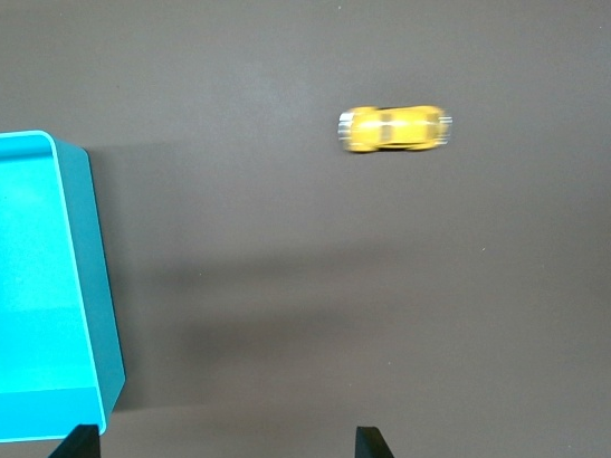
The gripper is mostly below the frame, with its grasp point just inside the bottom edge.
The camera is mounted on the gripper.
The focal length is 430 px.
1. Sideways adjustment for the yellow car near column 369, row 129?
right: 13.7 cm
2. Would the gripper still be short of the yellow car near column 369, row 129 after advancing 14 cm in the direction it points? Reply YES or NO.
YES
